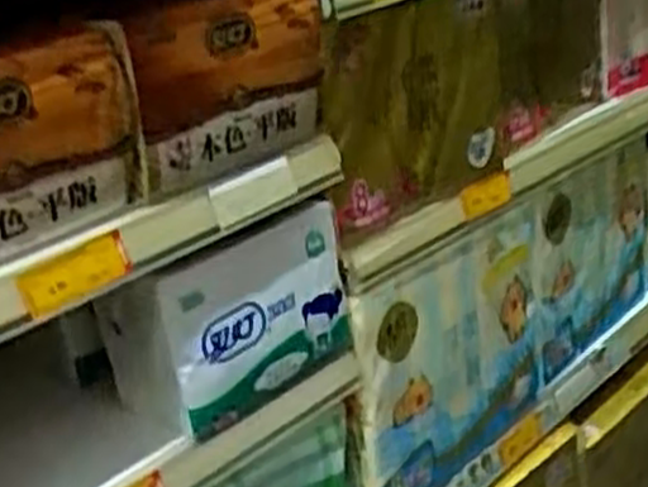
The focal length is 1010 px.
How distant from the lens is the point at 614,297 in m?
1.473

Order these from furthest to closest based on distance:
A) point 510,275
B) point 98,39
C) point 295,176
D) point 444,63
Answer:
point 510,275 → point 444,63 → point 295,176 → point 98,39

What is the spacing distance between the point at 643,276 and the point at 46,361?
919 mm

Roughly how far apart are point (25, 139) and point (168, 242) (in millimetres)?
147

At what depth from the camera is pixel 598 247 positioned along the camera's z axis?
1.400 meters

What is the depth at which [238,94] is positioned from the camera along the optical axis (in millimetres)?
861

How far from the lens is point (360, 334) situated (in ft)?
3.499

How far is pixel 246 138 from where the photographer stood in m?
0.883

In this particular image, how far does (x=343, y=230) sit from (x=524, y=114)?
1.109 feet

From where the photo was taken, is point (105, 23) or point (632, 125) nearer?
point (105, 23)

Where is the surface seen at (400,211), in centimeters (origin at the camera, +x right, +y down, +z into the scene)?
(8.1, -3.3, 107.0)

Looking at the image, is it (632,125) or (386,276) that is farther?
(632,125)

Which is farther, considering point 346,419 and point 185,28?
point 346,419

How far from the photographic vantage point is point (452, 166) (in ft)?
3.638

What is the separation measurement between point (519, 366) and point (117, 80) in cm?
69.4

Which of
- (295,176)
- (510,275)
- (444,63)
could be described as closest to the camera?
(295,176)

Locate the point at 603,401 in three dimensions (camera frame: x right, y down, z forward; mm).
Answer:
(410, 233, 1480)

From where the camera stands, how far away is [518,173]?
3.979 feet

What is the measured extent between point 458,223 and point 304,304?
0.806ft

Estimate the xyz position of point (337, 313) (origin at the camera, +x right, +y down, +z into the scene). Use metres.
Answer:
(0.014, 0.071, 1.031)

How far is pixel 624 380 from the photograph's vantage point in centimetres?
151.5

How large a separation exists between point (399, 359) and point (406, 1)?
1.255 feet

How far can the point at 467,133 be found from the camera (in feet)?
3.661
